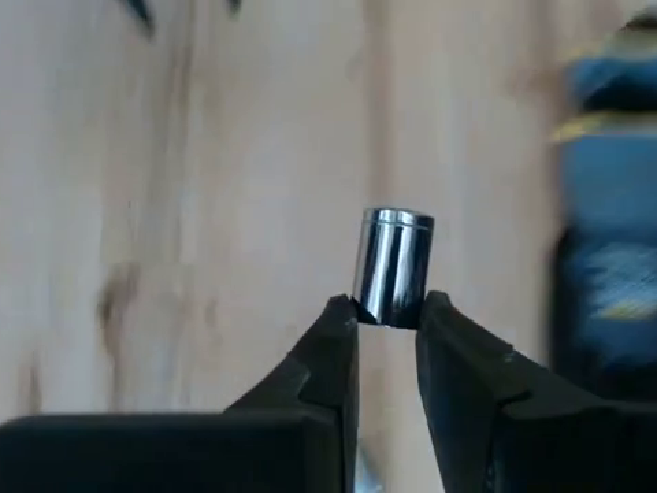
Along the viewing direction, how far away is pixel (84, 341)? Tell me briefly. Looking through the camera, pixel (84, 341) is about 203 millimeters away.
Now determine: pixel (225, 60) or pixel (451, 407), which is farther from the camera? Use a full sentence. Seen from the camera, of pixel (225, 60) and pixel (451, 407) the further one is pixel (225, 60).
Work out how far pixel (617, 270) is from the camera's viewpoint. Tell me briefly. From the lens, pixel (617, 270) is about 236 millimeters away.
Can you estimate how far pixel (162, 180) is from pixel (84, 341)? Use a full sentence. Taking depth into account, pixel (84, 341) and pixel (162, 180) are 83 millimeters apart.
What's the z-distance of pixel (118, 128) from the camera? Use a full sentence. From the viewpoint of this photo, pixel (118, 128) is 223 millimeters away.
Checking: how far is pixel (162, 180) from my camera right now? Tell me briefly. The camera depth at pixel (162, 180) is 222 millimeters.
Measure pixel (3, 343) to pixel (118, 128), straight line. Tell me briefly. From pixel (3, 343) to pixel (118, 128) it is 111 millimeters.
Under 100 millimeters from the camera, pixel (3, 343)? No.
